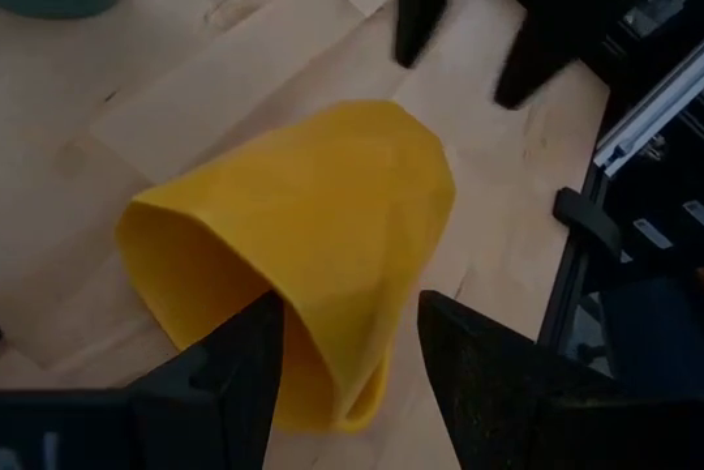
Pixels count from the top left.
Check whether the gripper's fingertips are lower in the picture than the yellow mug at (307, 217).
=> Yes.
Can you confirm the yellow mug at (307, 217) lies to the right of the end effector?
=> No.
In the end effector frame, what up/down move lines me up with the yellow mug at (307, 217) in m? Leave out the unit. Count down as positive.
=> -0.02
